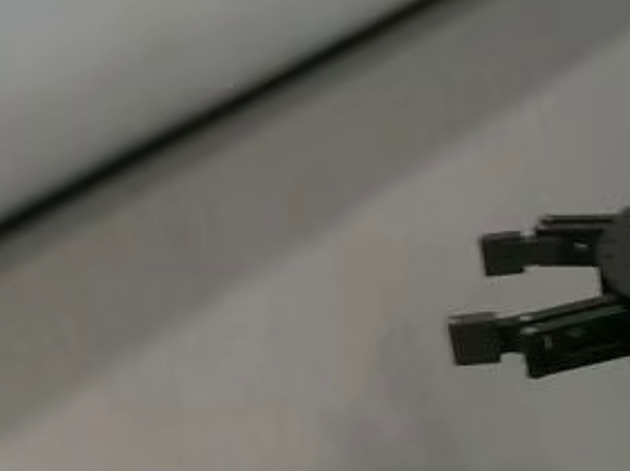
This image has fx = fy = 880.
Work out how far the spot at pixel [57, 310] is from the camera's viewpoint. Along the camera's viewing axis, the spot at pixel [57, 310] is 0.504 m out.
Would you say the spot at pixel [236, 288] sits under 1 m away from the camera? Yep
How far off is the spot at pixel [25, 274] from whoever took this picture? The depth of the spot at pixel [25, 274] is 0.488 m.
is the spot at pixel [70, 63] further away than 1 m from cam Nope
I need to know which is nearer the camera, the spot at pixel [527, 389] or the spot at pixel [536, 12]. Between the spot at pixel [536, 12] and the spot at pixel [527, 389], the nearer to the camera turns out to be the spot at pixel [536, 12].
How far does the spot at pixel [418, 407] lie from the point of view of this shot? The spot at pixel [418, 407] is at a depth of 0.716 m.
